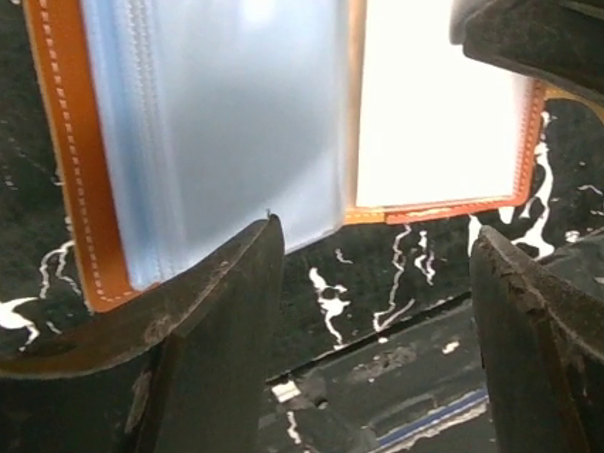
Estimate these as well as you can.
Looking at this frame, how far are the fingertips from the small brown leather bifold wallet seen at 265,85?
The small brown leather bifold wallet seen at 265,85 is located 5.7 cm from the end effector's fingertips.
